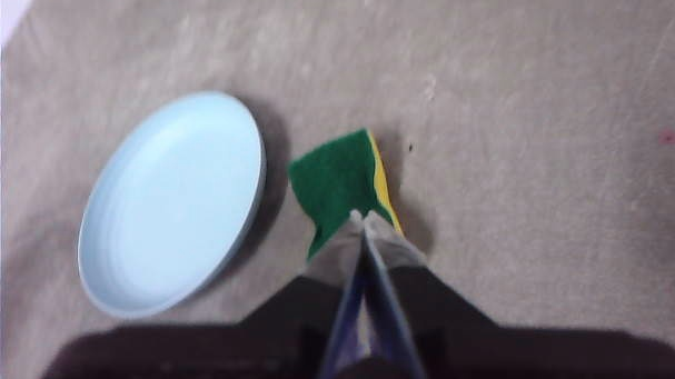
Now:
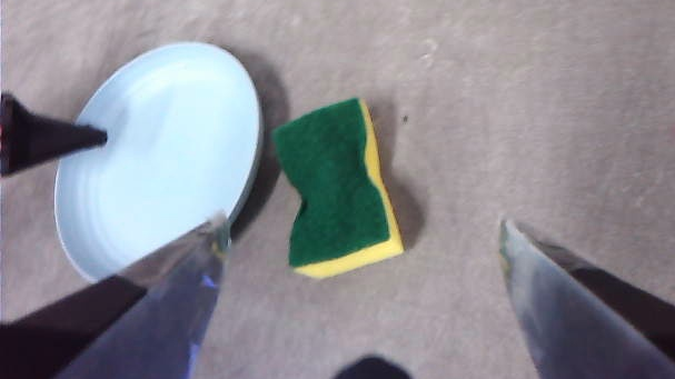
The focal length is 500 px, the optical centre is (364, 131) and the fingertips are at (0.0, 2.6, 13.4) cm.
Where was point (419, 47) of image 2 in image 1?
[420, 83]
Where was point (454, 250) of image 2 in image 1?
[463, 265]
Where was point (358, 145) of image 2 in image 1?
[367, 171]
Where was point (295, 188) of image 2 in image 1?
[309, 216]
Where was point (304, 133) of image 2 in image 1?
[316, 165]
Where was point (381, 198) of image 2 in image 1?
[391, 219]
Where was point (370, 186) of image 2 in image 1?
[380, 208]
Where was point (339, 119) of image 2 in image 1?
[349, 149]
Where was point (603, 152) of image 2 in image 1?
[596, 163]
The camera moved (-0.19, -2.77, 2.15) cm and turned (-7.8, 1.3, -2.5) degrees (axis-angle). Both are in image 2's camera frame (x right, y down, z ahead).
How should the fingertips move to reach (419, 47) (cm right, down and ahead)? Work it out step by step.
Match in image 1: (420, 83)
Lens distortion: small
With the camera's turn undone = (420, 83) rotated by (7.8, -1.3, 2.5) degrees = (413, 15)
Parallax in y = 15 - 47 = -32 px
Pixels from centre = 15 - 131 = -116 px
Depth = (focal length * move down - pixels from centre * move ahead) / parallax = (500 * (-2.77) - (-116) * 2.15) / (-32) = (-1385 - (-249.4)) / (-32) = -1135.6 / (-32) = 35.5 cm
Right of the camera = (x - centre x) * depth / focal length = (419 - 364) * 35.5 / 500 = 3.9 cm
Down from the camera = (y - centre y) * depth / focal length = (47 - 131) * 35.5 / 500 = -6.0 cm
Offset = (right, down, depth) - fingertips = (3.9, -6.0, 35.5) - (0.0, 2.6, 13.4) = (3.9, -8.6, 22.1) cm
Would closing now pinch that exact spot? no
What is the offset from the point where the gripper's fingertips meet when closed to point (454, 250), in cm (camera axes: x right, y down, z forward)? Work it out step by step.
Match in image 1: (463, 265)
Lens distortion: small
With the camera's turn undone = (463, 265) rotated by (7.8, -1.3, 2.5) degrees = (444, 198)
Parallax in y = 198 - 250 = -52 px
Pixels from centre = 198 - 131 = 67 px
Depth = (focal length * move down - pixels from centre * move ahead) / parallax = (500 * (-2.77) - 67 * 2.15) / (-52) = (-1385 - 144.05) / (-52) = -1529.05 / (-52) = 29.4 cm
Right of the camera = (x - centre x) * depth / focal length = (454 - 364) * 29.4 / 500 = 5.3 cm
Down from the camera = (y - centre y) * depth / focal length = (250 - 131) * 29.4 / 500 = 7.0 cm
Offset = (right, down, depth) - fingertips = (5.3, 7.0, 29.4) - (0.0, 2.6, 13.4) = (5.3, 4.4, 16.0) cm
Would closing now pinch that exact spot? no
